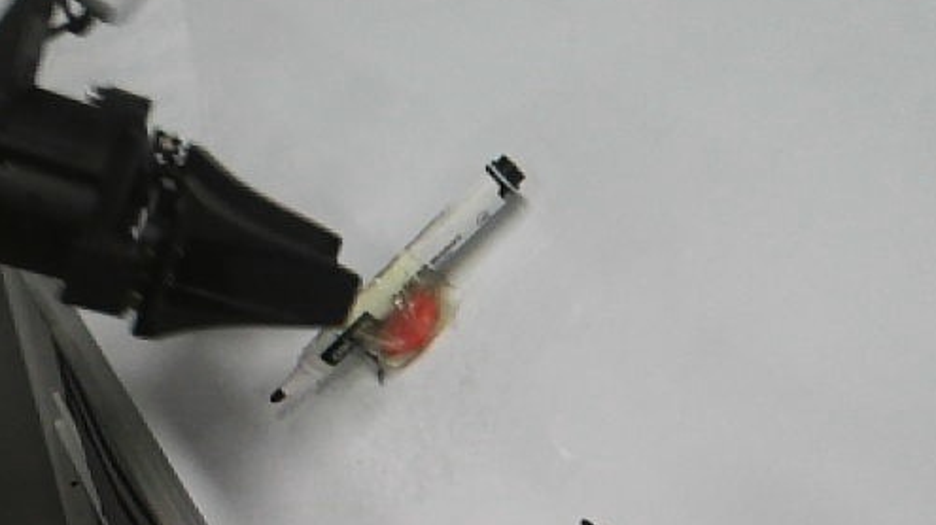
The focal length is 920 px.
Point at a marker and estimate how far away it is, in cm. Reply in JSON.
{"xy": [469, 214], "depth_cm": 35.5}
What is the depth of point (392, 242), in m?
0.391
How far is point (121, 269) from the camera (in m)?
0.276
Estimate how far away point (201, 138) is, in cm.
49.6
